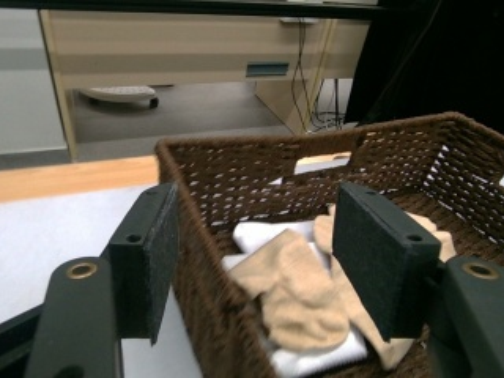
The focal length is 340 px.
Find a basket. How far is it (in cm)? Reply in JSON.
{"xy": [435, 159], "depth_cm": 45.7}
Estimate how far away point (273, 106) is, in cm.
211.2
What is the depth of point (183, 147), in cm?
30.9
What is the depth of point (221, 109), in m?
2.108
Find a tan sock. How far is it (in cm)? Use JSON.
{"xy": [282, 273], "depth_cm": 28.6}
